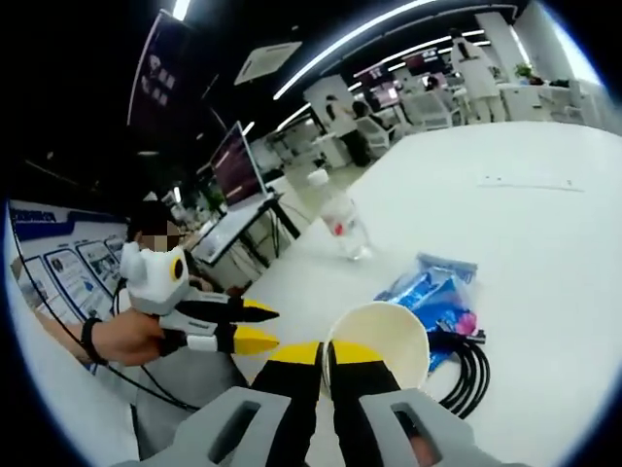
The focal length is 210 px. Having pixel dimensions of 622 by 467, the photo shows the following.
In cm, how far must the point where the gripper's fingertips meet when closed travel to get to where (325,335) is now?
18.2

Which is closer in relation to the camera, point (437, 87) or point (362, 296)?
point (362, 296)

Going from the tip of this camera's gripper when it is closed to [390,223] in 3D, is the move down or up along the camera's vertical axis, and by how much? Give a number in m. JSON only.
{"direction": "up", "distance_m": 0.098}

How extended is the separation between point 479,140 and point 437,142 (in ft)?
0.629

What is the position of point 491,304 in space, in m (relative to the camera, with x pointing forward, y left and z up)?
(0.178, -0.209, -0.074)

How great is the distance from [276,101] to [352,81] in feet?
6.285

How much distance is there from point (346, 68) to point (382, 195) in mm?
4312

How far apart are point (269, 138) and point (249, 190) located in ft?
15.127

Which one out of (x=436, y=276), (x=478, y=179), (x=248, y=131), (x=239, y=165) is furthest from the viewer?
(x=248, y=131)

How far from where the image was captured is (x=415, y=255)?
1.039 ft

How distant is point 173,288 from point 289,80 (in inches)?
194.99

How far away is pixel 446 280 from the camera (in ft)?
0.637

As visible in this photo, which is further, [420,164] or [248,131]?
[248,131]

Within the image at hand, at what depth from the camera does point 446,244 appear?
11.53 inches

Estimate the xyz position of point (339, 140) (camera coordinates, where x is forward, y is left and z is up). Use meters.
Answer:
(3.613, -0.385, 1.968)

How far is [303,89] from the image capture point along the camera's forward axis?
379.8 cm

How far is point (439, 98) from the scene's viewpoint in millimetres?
1729

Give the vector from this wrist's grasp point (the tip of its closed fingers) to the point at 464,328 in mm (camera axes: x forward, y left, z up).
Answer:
(39, -143, -36)

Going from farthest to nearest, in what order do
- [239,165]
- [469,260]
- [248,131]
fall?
[248,131] > [239,165] > [469,260]

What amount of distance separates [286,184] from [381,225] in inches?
68.65

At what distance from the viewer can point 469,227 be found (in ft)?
0.942

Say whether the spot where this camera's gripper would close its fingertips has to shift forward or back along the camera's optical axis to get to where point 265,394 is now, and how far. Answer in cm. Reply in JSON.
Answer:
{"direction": "back", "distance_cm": 7.5}

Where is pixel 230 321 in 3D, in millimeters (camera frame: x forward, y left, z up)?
(235, 114, -101)

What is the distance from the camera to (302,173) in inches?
176.01

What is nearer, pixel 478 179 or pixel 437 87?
pixel 478 179

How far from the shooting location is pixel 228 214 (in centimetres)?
76.8

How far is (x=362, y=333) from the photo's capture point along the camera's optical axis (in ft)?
0.391
